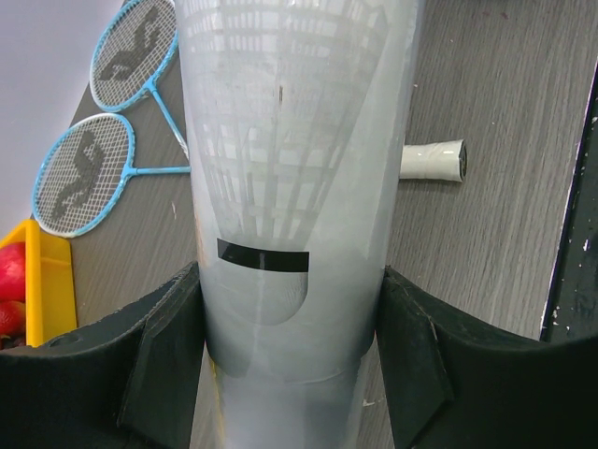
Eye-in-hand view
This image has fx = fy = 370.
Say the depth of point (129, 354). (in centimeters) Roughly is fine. Point (129, 354) sits about 7 centimeters away.
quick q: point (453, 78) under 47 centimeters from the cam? yes
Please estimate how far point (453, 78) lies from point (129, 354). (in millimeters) Around 328 millimeters.
